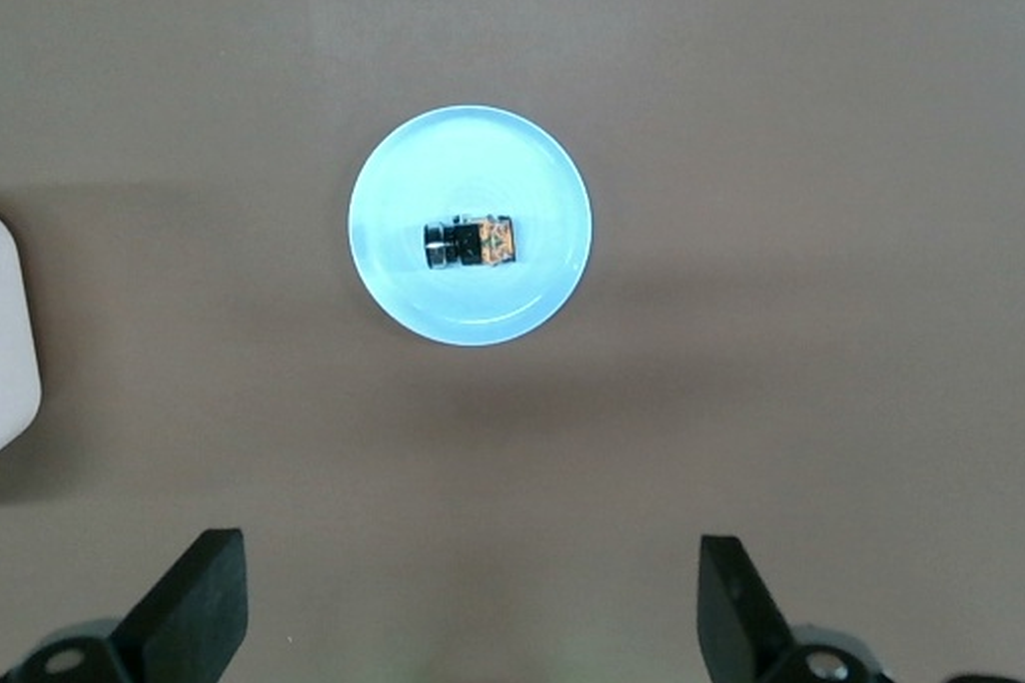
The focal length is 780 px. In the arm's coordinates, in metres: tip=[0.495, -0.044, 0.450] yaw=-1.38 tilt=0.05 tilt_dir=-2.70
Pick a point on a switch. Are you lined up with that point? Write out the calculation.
Switch: at (474, 246)
Spot straight below the gripper: (502, 258)
Gap right in the image ≈ -0.022 m
Gap up in the image ≈ 0.009 m
Image right, in the arm's axes = (cos(yaw), sin(yaw)) = (cos(-1.38), sin(-1.38)) = (0.190, -0.982)
Image up, in the arm's axes = (-sin(yaw), cos(yaw)) = (0.982, 0.190)
Move = gap right × image right + gap up × image up = -0.022 × (0.190, -0.982) + 0.009 × (0.982, 0.190) = (0.005, 0.023) m
Goal = tip + move = (0.495, -0.044) + (0.005, 0.023) = (0.500, -0.021) m
Length of the move = √(0.005² + 0.023²) = 0.024 m
Lined up (within 0.02 m)? 0.024 ≥ 0.02, so no
